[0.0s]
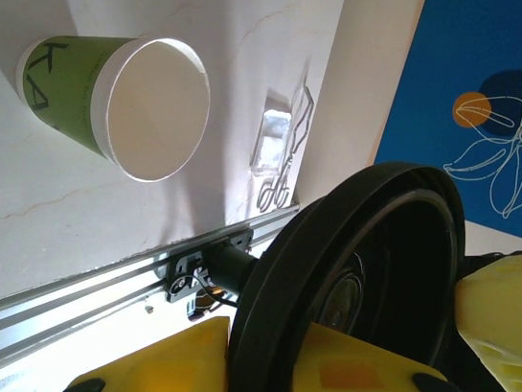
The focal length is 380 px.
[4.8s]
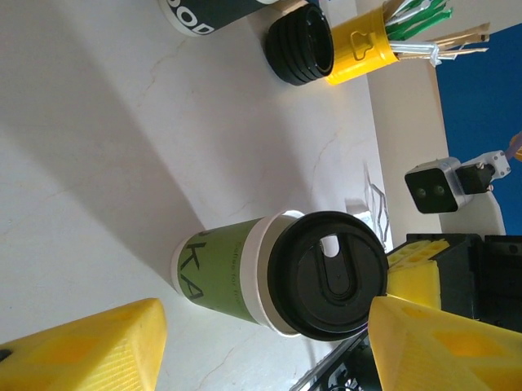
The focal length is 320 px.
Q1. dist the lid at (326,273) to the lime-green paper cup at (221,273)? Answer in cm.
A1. 7.1

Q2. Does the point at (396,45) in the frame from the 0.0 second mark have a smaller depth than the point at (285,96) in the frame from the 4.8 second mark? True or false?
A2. False.

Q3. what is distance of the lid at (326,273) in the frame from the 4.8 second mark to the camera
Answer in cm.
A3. 20.0

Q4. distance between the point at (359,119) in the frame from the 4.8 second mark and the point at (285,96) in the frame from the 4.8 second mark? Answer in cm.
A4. 25.7

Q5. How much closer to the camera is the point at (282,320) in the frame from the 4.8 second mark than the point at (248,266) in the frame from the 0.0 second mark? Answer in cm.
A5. 31.4

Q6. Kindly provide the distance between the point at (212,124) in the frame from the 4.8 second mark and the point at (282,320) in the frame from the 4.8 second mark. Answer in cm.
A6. 21.1

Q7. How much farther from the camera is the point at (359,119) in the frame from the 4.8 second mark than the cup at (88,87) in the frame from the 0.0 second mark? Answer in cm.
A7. 44.3

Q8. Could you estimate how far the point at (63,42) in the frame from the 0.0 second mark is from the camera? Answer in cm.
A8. 23.2

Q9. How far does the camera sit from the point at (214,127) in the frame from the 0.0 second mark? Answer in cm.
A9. 46.5

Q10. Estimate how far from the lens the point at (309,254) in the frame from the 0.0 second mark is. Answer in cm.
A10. 6.7

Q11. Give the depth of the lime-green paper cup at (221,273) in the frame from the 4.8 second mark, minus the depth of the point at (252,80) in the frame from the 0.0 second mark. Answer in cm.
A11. -28.3

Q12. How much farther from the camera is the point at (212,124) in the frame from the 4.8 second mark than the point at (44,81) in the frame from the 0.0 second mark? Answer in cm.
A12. 10.8

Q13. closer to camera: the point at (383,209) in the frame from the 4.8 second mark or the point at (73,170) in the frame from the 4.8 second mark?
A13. point at (73,170) in the frame from the 4.8 second mark

